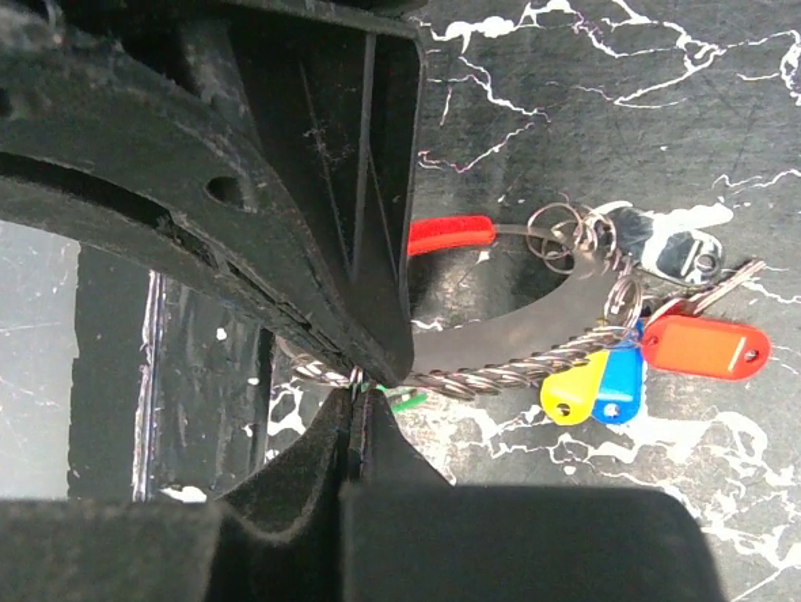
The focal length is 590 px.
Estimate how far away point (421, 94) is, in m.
0.13
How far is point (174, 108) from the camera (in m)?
0.06
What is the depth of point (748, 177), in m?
0.22
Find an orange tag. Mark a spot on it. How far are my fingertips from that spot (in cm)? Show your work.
Where the fingertips would meet: at (355, 402), depth ≈ 14.9 cm
Orange tag: at (691, 345), depth ≈ 21.7 cm
Forward = object depth - fingertip depth = 21.7 - 14.9 = 6.8 cm
Right of the fingertips ≈ 12.1 cm
Down from the fingertips ≈ -1.3 cm
Total distance = √(forward² + right² + down²) = √(6.8² + 12.1² + (-1.3)²) = 13.9 cm
